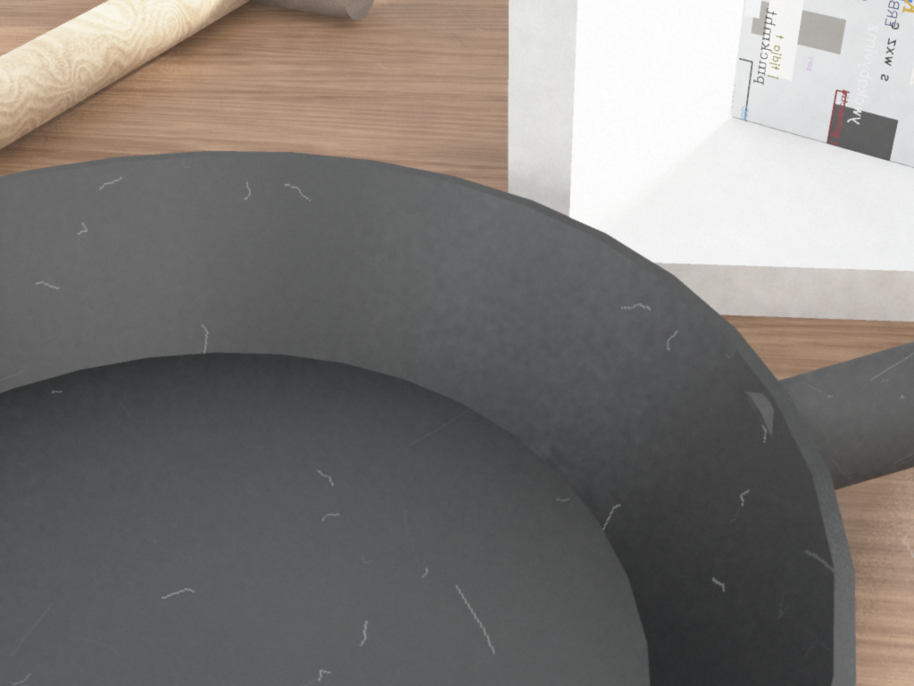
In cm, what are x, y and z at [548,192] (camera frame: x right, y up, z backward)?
(2.2, 3.7, -29.5)

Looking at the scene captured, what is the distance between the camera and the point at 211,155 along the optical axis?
29.2 centimetres

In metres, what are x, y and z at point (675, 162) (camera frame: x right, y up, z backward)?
(0.063, 0.052, -0.347)

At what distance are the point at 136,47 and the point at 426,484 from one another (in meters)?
0.242

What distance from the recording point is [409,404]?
0.279m

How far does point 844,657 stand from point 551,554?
0.265 feet

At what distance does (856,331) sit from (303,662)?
16.5 centimetres

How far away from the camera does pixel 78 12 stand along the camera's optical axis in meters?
0.493

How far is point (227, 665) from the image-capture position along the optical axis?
22.0 centimetres

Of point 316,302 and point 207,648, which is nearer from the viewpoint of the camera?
point 207,648

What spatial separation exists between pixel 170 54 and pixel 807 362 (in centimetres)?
27.5

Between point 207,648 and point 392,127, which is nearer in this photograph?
point 207,648

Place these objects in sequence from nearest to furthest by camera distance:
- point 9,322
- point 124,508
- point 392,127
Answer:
point 124,508, point 9,322, point 392,127

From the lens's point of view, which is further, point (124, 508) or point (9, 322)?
point (9, 322)

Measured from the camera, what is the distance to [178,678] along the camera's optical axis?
218mm

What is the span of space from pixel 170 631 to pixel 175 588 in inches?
0.42

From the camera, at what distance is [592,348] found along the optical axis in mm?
256

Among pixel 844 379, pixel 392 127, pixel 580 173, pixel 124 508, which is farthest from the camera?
pixel 392 127

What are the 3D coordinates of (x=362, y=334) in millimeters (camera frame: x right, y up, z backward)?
(-23, 2, -290)

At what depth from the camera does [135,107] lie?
0.419 m

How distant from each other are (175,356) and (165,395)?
15mm

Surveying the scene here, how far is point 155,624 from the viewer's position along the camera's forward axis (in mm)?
228

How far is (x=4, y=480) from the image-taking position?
261 mm
